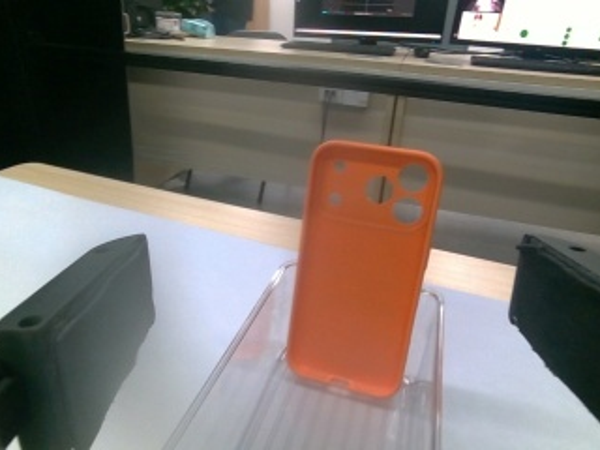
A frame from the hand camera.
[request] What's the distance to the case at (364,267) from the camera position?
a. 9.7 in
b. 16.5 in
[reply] a
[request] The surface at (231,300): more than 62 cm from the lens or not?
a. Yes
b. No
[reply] b
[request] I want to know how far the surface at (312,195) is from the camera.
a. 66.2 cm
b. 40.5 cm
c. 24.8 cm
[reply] c
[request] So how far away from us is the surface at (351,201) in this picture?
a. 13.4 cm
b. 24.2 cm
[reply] b
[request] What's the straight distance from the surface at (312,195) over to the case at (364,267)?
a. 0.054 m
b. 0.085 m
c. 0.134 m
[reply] a
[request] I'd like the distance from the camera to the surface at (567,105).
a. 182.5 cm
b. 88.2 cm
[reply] b
